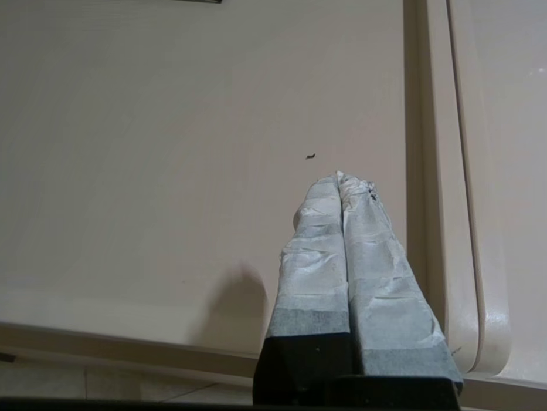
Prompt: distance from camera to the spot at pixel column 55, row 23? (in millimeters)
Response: Roughly 319 mm

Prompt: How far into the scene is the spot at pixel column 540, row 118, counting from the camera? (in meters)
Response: Roughly 0.254 m

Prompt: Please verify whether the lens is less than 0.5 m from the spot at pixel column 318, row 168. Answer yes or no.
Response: Yes

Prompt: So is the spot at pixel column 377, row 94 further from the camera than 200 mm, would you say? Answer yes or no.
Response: Yes

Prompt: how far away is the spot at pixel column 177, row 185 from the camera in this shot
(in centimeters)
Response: Roughly 24.5 cm

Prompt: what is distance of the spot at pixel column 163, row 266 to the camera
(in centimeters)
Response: Roughly 22.3 cm

